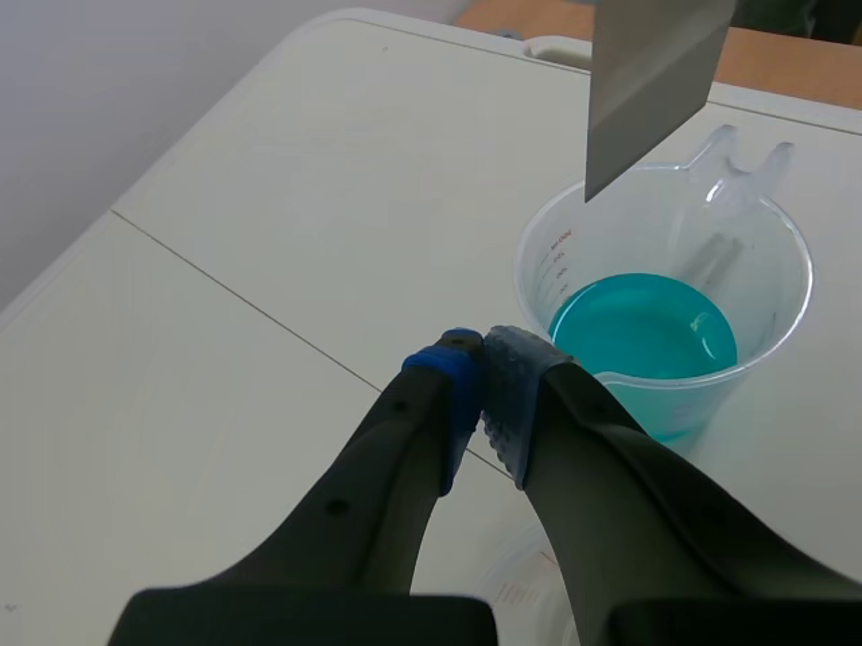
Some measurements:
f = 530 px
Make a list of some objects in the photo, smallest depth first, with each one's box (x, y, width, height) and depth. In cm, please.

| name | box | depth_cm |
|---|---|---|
| clear plastic measuring cup | [475, 526, 104, 120] | 22.2 |
| clear plastic measuring cup | [515, 125, 297, 315] | 22.6 |
| teal liquid | [550, 273, 187, 107] | 24.5 |

